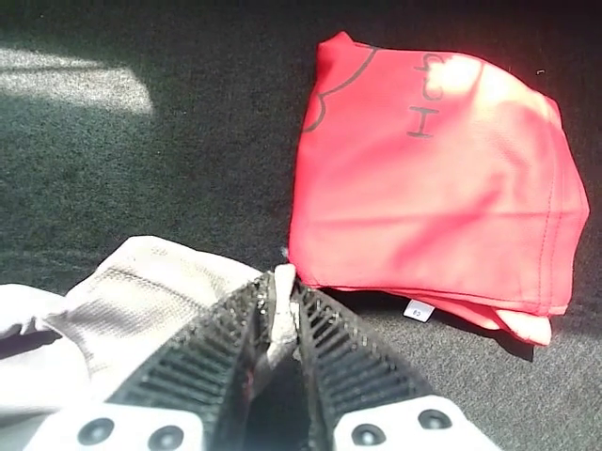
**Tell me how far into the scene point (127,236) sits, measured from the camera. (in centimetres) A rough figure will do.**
25

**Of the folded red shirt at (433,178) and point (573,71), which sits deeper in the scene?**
point (573,71)

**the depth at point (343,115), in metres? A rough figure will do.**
0.24

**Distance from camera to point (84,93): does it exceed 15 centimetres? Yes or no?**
Yes

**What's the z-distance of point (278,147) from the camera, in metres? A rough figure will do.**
0.26

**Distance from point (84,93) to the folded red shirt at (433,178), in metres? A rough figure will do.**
0.21

